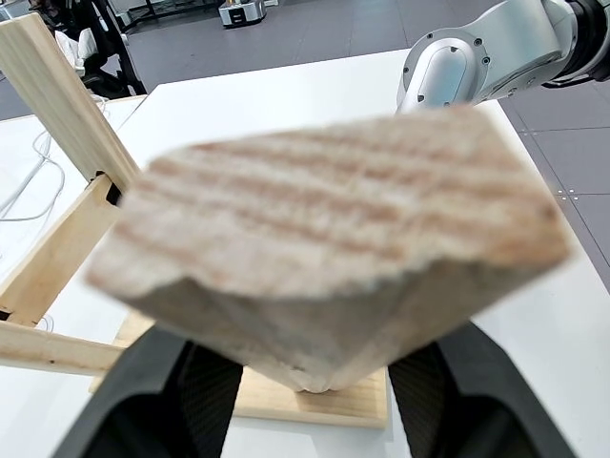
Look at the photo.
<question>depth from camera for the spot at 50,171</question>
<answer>17.2 inches.</answer>
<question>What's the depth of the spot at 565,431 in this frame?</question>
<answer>7.3 inches.</answer>
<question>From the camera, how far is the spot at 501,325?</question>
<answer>9.1 inches.</answer>
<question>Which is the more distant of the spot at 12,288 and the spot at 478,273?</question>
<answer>The spot at 12,288.</answer>
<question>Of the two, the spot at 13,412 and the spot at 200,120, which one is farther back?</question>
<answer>The spot at 200,120.</answer>
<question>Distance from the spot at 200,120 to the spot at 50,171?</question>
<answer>9.2 inches.</answer>
